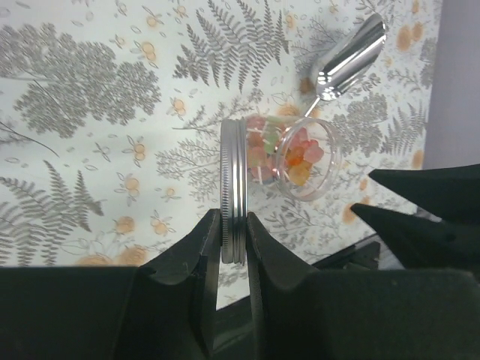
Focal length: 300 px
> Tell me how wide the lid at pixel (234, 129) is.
0.012 m
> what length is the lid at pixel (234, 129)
0.070 m
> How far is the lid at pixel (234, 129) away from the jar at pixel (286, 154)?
0.183 m
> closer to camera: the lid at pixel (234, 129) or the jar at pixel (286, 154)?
the lid
